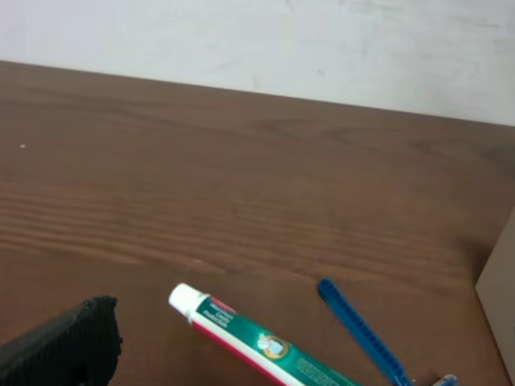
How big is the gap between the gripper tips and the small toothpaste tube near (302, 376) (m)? 0.173 metres
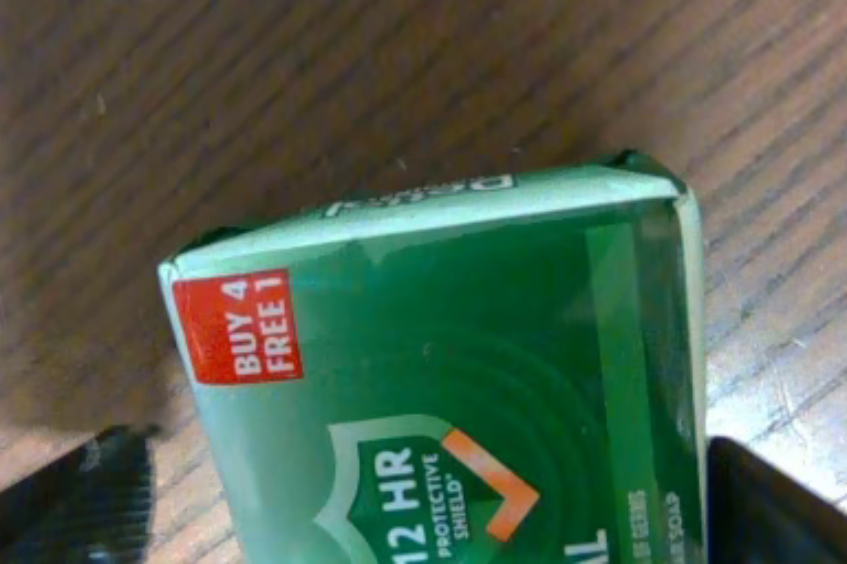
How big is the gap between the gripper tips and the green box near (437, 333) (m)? 0.035 metres
